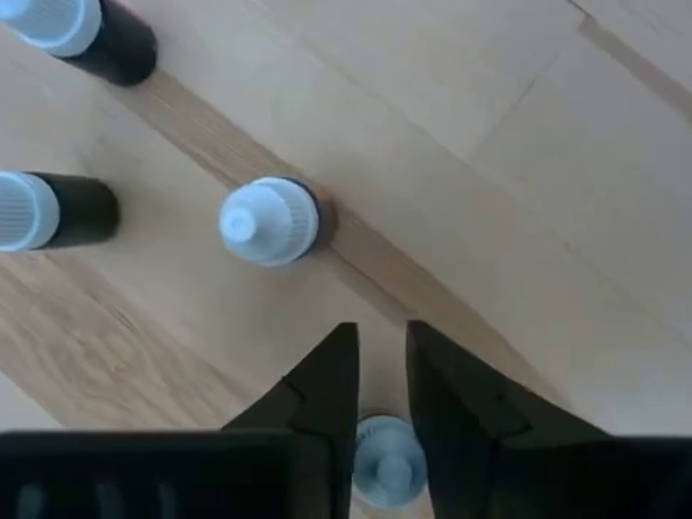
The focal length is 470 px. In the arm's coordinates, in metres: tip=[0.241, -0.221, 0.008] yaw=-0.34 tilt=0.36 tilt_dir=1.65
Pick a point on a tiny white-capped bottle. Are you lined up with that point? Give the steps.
Tiny white-capped bottle: at (385, 460)
Going straight down, the gripper lands at: (391, 334)
Offset right in the picture ≈ 0.001 m
Offset up in the picture ≈ -0.015 m
Picture right, in the arm's axes = (cos(yaw), sin(yaw)) = (cos(-0.34), sin(-0.34)) = (0.943, -0.333)
Picture up, in the arm's axes = (-sin(yaw), cos(yaw)) = (0.333, 0.943)
Move = offset right × picture right + offset up × picture up = 0.001 × (0.943, -0.333) + (-0.015) × (0.333, 0.943) = (-0.004, -0.014) m
Goal = tip + move = (0.241, -0.221) + (-0.004, -0.014) = (0.237, -0.235) m
Distance to move = √((-0.004)² + (-0.014)²) = 0.015 m
Lined up (within 0.02 m)? 0.015 < 0.02, so yes
